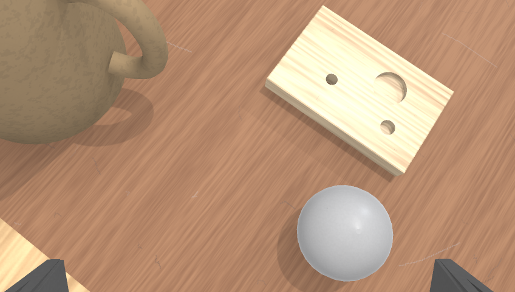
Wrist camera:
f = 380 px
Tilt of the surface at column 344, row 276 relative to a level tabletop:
65 deg
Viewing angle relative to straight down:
14 deg
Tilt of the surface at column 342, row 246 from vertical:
67 deg
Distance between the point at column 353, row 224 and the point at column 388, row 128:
66 millimeters
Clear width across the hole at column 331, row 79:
6 millimeters
